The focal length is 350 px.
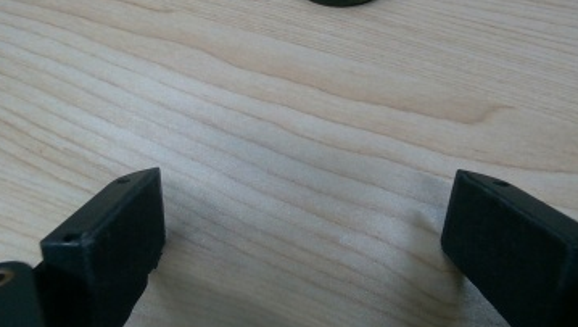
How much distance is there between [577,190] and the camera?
11.3 centimetres

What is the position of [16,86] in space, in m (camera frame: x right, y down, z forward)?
(-0.102, -0.029, 0.124)

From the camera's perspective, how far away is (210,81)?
129 millimetres

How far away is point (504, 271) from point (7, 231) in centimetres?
13.0

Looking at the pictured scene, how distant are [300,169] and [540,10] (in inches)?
5.08

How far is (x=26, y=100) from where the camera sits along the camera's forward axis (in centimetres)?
12.1

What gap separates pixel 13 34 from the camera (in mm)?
137

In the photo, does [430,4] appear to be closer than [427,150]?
No

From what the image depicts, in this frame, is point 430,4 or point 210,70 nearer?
point 210,70

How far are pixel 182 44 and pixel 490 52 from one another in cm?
12.1

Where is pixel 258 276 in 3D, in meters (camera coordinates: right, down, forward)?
(-0.009, 0.031, 0.095)

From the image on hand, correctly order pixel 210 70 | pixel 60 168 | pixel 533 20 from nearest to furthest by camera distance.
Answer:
1. pixel 60 168
2. pixel 210 70
3. pixel 533 20

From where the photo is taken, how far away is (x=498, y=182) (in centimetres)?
8.2

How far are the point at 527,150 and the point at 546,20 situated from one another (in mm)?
69

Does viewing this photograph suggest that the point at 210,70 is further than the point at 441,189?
Yes

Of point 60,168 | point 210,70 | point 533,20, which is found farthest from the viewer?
point 533,20

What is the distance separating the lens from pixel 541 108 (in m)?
0.129

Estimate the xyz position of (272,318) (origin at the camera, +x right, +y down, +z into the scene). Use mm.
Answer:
(-4, 41, 90)

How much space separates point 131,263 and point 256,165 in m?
0.052

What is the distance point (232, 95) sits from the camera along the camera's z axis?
0.126 meters

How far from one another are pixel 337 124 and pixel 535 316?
0.075 m

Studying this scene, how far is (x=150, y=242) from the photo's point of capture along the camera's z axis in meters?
0.080

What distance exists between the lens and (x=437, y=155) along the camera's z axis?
11.7 cm
